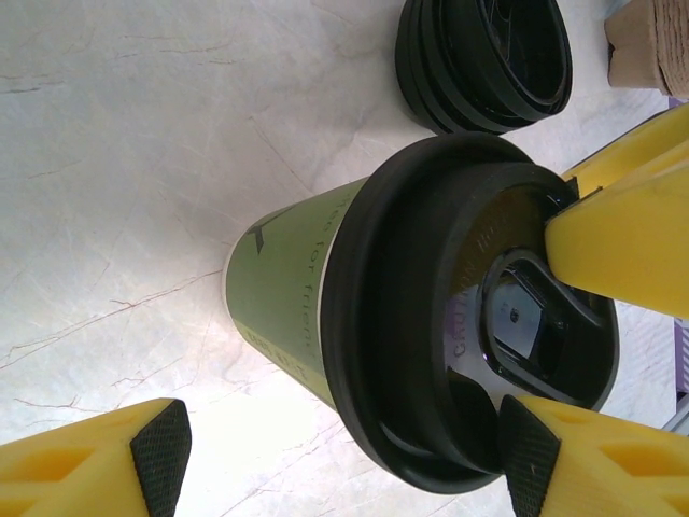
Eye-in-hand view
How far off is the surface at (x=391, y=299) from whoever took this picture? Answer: 80 mm.
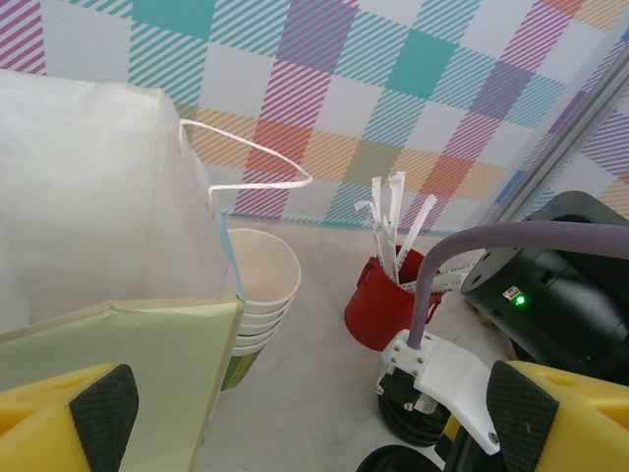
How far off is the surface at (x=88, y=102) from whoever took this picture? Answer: 274 mm.
